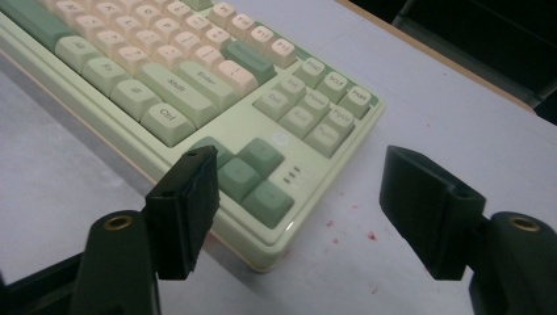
[request] Is the breadth of the Ctrl key at x=164, y=121 smaller than 4 cm?
[reply] yep
